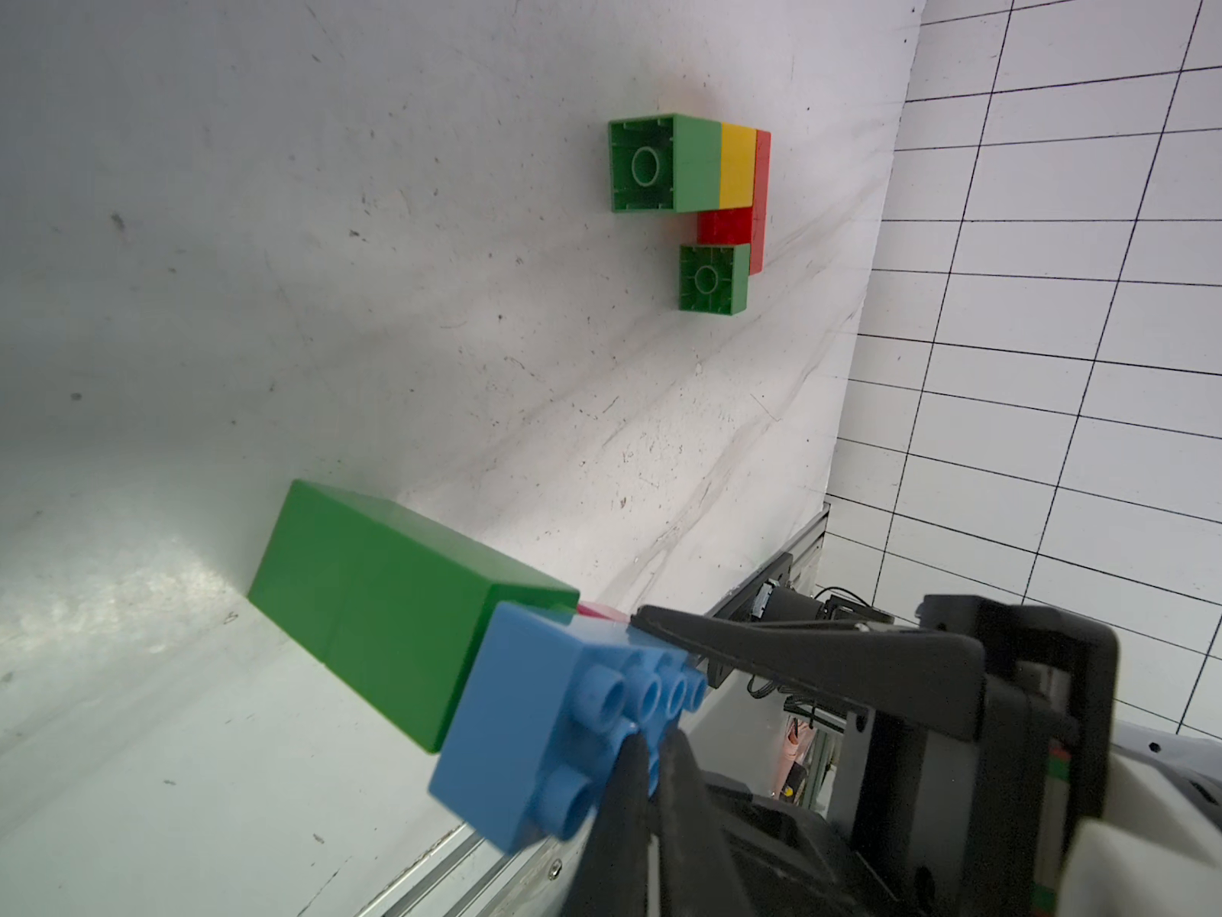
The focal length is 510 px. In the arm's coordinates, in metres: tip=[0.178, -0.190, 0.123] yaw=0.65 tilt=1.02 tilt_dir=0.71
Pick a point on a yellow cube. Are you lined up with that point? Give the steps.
Yellow cube: at (739, 166)
Spot straight below the gripper: (319, 568)
Offset right in the picture ≈ 0.200 m
Offset up in the picture ≈ 0.105 m
Picture right, in the arm's axes = (cos(yaw), sin(yaw)) = (cos(0.65), sin(0.65)) = (0.796, 0.605)
Picture up, in the arm's axes = (-sin(yaw), cos(yaw)) = (-0.605, 0.796)
Move = offset right * picture right + offset up * picture up = 0.200 * (0.796, 0.605) + 0.105 * (-0.605, 0.796) = (0.096, 0.205) m
Goal = tip + move = (0.178, -0.190) + (0.096, 0.205) = (0.274, 0.015) m
Length of the move = sqrt(0.096^2 + 0.205^2) = 0.226 m
Lined up (within 0.02 m)? 0.226 >= 0.02, so no
